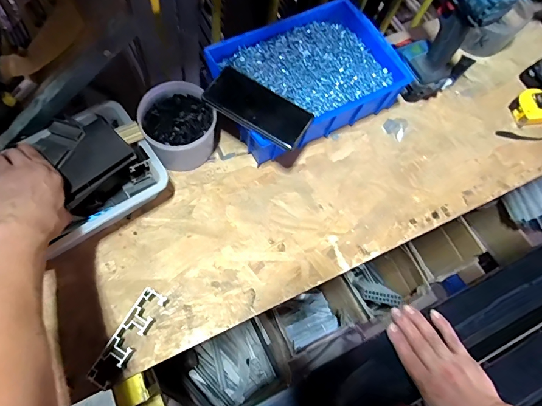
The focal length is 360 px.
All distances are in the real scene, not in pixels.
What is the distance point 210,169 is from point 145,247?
0.167 m

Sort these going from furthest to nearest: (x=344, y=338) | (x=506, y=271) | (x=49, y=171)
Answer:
(x=344, y=338), (x=506, y=271), (x=49, y=171)

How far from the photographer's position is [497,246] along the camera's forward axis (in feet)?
4.534

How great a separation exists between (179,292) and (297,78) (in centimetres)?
40.1

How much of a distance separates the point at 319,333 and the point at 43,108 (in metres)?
0.882

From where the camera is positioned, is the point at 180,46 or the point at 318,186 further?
the point at 180,46

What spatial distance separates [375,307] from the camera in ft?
3.312

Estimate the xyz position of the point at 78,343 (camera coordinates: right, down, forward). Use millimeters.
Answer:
(-267, 195, 481)

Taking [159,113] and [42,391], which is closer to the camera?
[42,391]

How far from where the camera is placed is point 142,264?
0.538 meters

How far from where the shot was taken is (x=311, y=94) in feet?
2.026

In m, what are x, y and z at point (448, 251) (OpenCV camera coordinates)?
(0.534, 0.147, 1.171)

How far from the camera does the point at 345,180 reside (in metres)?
0.633

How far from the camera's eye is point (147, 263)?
540 mm

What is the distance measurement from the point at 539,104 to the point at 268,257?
1.895 feet

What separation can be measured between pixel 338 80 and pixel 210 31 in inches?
13.33

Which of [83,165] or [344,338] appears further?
[344,338]

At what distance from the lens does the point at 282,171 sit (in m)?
0.627

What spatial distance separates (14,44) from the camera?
494 millimetres

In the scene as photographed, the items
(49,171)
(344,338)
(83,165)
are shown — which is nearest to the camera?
(49,171)

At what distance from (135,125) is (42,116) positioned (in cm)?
12.6

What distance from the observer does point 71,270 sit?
1.703 ft

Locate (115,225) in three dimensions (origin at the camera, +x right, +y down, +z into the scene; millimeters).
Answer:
(-244, 36, 550)
